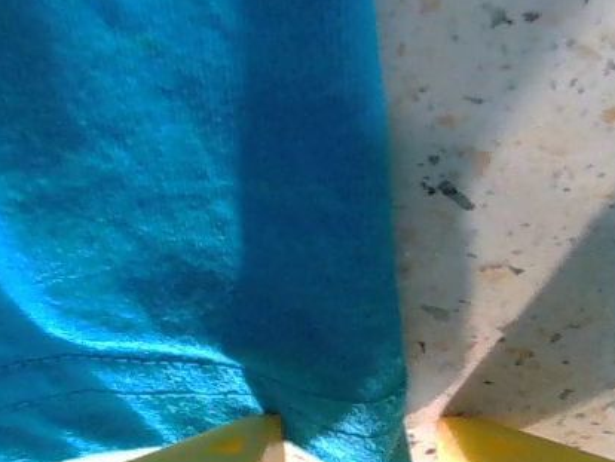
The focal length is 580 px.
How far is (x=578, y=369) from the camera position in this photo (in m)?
0.076

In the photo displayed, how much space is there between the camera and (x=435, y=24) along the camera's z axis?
0.179ft

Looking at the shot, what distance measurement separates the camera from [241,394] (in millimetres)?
86

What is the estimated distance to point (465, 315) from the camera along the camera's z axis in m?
0.075

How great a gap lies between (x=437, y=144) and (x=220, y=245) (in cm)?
2.8

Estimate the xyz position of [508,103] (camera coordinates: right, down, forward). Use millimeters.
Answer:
(20, -13, 57)

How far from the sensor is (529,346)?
7.6cm

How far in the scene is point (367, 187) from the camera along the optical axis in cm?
6.3

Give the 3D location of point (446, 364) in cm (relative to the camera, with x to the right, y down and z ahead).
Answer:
(2.0, 1.9, 8.0)

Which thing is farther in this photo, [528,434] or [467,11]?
[528,434]

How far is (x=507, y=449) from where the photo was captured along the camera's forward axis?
0.075m

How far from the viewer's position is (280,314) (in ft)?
0.243

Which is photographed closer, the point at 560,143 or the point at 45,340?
the point at 560,143

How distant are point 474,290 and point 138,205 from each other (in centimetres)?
4.2

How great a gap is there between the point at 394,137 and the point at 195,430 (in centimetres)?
5.6

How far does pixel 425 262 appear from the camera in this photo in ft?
0.233

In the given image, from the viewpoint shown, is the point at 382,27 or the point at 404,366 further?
the point at 404,366

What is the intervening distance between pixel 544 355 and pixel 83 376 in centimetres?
6.6

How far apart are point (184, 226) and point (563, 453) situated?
2.19 inches

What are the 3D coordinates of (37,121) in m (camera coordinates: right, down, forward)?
(-0.028, -0.012, 0.064)

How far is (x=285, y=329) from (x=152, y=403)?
28 millimetres
